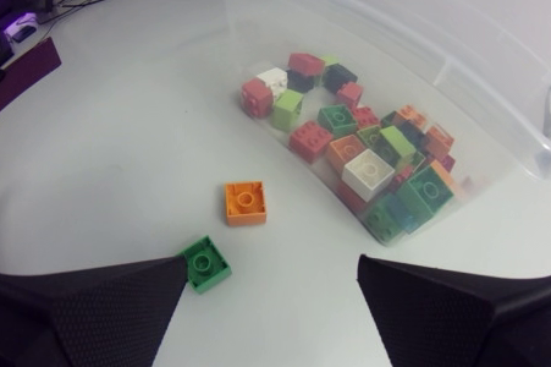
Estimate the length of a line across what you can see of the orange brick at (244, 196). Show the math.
Physical span ≈ 3.7 cm
Opposite edges: (243, 181), (246, 224)
Span in pixels = √((246 − 243)² + (224 − 181)²) = 43 px
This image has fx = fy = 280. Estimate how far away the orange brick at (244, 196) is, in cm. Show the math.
Distance = focal length × physical span / span in pixels = 280 × 3.7 / 43 = 24.1 cm
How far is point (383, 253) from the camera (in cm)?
23.3
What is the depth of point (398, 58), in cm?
10.9
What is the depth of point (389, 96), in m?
0.14
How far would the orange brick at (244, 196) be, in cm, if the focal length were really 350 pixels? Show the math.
Distance = focal length × physical span / span in pixels = 350 × 3.7 / 43 = 30.1 cm
